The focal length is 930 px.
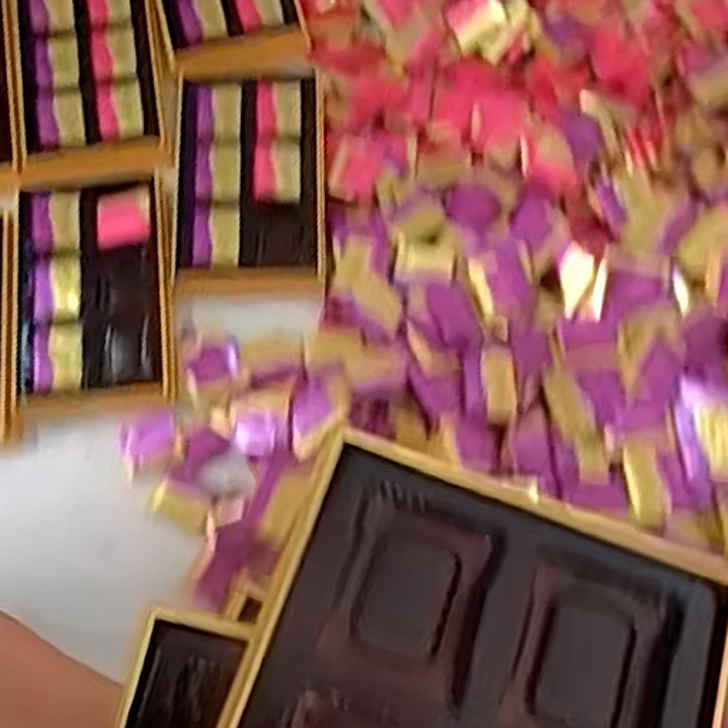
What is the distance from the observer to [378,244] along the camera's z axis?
0.649 metres

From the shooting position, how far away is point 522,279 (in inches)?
24.64

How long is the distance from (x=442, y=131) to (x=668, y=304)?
0.207 metres

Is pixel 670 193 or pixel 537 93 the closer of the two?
pixel 670 193

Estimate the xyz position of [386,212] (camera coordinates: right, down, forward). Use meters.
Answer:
(0.016, -0.106, 0.655)

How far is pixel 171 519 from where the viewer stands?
0.608 metres

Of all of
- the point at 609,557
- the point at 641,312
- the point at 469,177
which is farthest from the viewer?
the point at 469,177

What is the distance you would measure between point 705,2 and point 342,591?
1.998ft

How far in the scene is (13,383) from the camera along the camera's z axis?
61.4cm

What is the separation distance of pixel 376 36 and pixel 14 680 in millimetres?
536

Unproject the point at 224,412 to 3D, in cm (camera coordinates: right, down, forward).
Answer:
(-9.4, 3.2, 62.0)

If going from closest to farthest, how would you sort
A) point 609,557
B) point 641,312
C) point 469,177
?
point 609,557
point 641,312
point 469,177

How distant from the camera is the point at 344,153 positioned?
0.675m

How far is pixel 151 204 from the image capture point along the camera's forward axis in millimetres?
639

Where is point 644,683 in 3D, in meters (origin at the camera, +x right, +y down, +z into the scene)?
(0.064, 0.073, 0.222)

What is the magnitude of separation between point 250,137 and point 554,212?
0.717 ft

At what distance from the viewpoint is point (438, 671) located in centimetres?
21.6

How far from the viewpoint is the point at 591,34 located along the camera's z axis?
0.683 meters

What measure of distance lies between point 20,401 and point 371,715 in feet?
1.509

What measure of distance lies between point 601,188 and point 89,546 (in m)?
0.414

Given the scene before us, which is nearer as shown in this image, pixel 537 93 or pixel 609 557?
pixel 609 557

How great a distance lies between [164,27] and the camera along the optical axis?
69.2 centimetres

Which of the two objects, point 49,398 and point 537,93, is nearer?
point 49,398
